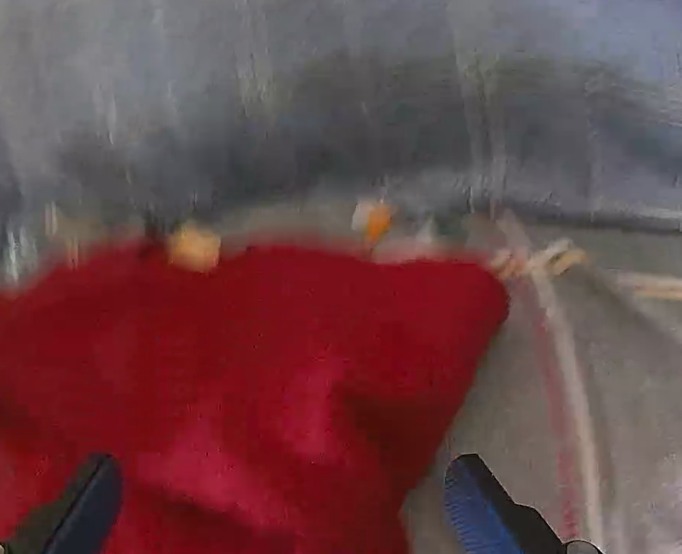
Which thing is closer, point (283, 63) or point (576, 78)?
point (576, 78)

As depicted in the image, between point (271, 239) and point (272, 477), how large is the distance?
0.612 feet

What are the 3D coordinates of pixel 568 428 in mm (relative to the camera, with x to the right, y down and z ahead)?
(95, 58, 168)

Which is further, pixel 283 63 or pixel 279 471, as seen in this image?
pixel 283 63

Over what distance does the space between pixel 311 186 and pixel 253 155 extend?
0.05 meters

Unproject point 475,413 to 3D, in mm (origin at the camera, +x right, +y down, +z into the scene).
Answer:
(58, 55, 185)

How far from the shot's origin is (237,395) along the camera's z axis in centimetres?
18.8

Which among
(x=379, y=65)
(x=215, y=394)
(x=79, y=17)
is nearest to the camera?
(x=215, y=394)

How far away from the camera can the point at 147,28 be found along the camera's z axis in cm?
32.4

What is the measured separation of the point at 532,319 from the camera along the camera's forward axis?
217 millimetres

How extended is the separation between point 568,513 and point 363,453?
0.08 meters

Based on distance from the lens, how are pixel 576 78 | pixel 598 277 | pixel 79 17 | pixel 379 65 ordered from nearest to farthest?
pixel 598 277
pixel 576 78
pixel 379 65
pixel 79 17

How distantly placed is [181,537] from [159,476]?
2.9 cm

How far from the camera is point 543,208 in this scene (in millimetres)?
291

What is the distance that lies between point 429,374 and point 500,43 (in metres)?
0.21

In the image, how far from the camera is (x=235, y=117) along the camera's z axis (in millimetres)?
335

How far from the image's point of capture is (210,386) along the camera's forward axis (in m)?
0.20

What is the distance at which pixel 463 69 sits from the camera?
0.27m

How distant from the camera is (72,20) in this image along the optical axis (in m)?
0.34

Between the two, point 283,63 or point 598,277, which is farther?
point 283,63

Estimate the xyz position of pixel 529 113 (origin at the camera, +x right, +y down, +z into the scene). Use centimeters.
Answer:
(12.3, -10.6, 27.1)

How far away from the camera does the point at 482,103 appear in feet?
0.92

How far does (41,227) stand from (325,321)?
378mm
